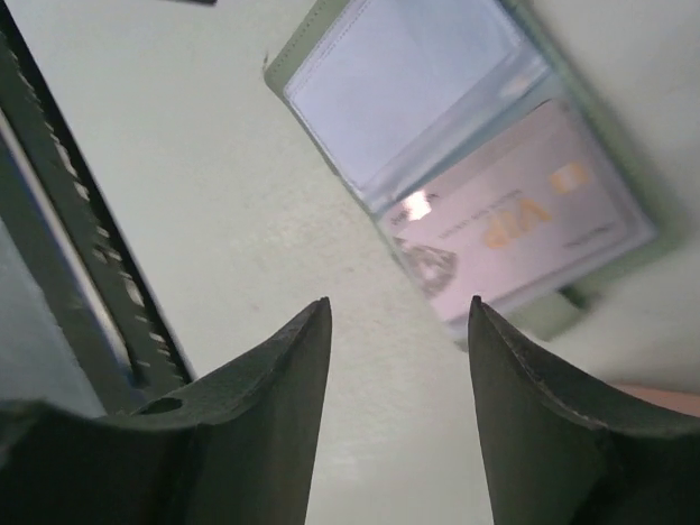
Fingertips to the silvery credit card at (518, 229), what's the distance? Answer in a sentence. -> The silvery credit card at (518, 229) is located 2.4 in from the end effector's fingertips.
